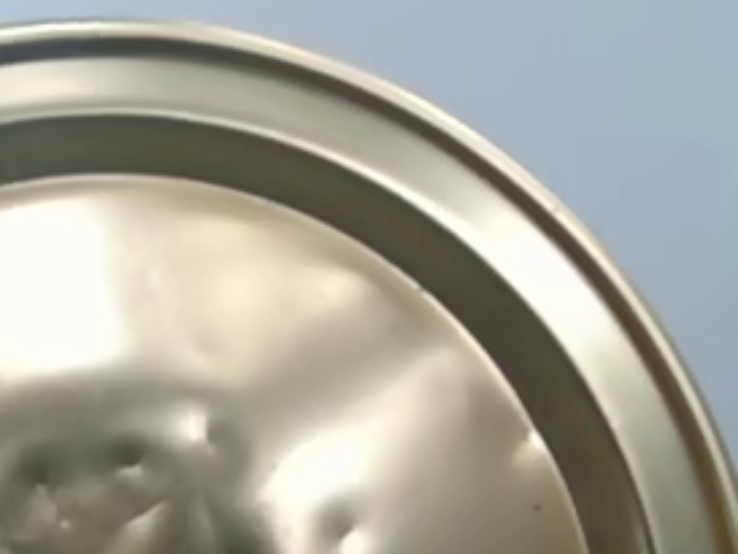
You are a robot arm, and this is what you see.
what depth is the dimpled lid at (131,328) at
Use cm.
14.4
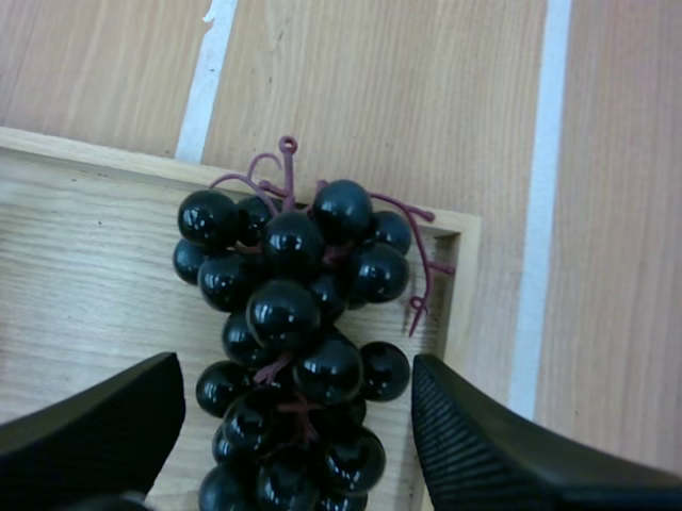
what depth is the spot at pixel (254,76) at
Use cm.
19.4
